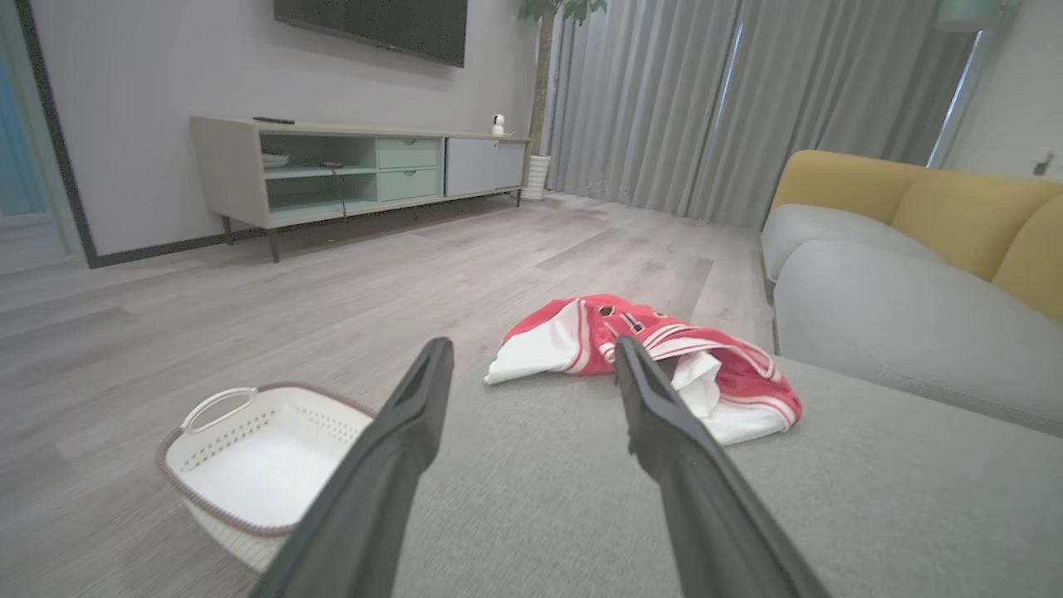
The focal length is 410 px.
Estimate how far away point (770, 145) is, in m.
3.230
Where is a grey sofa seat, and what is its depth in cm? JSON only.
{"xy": [891, 318], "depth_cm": 73.6}
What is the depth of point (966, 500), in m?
0.294
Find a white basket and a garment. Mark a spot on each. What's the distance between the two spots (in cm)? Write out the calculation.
White basket: pixel (249, 459), depth ≈ 63.4 cm
Garment: pixel (732, 387), depth ≈ 38.1 cm
Gap in the image plane ≈ 66.2 cm
Depth gap = 63.4 − 38.1 = 25.3 cm
Straight-line distance = √(gap in the image plane² + depth gap²) = √(66.2² + 25.3²) = 70.9 cm
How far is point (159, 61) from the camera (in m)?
1.349
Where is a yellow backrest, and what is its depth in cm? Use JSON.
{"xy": [965, 210], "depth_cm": 154.3}
